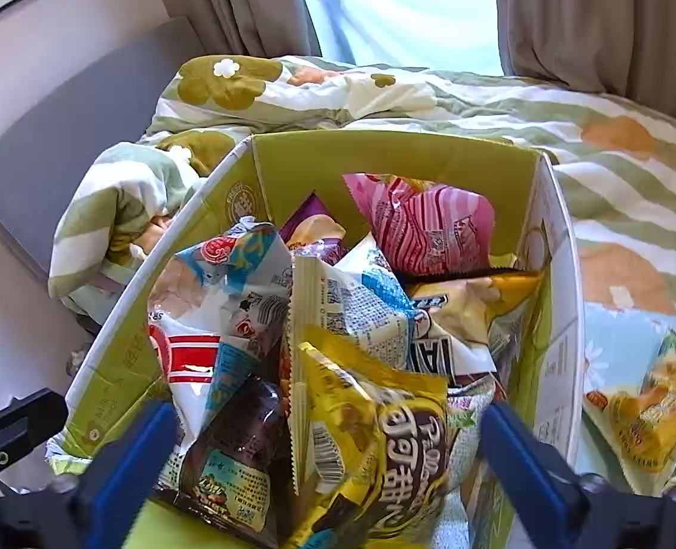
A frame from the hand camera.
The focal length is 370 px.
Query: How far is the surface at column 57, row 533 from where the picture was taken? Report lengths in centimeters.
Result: The camera is 4.2 cm from the surface at column 57, row 533.
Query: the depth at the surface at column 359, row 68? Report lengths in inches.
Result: It's roughly 46.0 in from the lens.
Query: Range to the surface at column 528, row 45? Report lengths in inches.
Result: Approximately 36.9 in.
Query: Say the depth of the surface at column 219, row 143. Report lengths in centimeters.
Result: It's 88.6 cm away.
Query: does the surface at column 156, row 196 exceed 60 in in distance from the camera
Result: No
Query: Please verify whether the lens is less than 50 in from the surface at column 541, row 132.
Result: Yes
